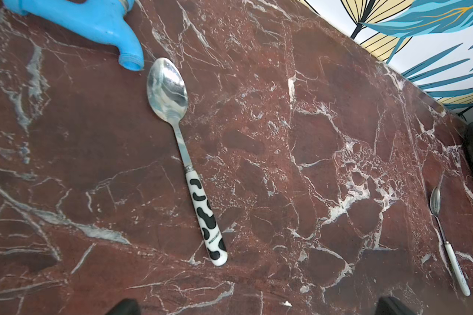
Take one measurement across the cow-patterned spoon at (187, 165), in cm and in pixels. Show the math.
Real size ≈ 17.9 cm
Edge pixels: (157, 59), (216, 265)
Apparent size = √((216 - 157)² + (265 - 59)²) = 214 px
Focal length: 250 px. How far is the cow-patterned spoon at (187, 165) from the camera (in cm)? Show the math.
Depth = focal length × real size / apparent size = 250 × 17.9 / 214 = 20.9 cm
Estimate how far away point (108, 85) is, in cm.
21.6
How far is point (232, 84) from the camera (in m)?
0.288
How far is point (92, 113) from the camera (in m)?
0.204
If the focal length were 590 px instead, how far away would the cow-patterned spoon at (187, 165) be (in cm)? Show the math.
Depth = focal length × real size / apparent size = 590 × 17.9 / 214 = 49.4 cm
